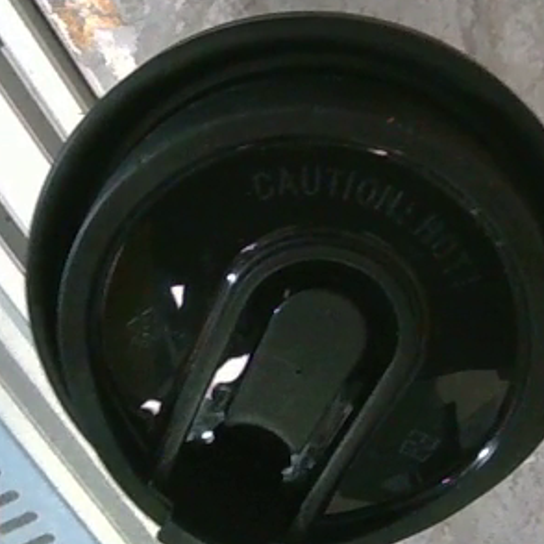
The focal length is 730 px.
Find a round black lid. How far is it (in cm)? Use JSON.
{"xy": [315, 252], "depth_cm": 9.5}
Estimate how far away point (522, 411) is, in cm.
10.5
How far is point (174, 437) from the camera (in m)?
0.104
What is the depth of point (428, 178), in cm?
9.3
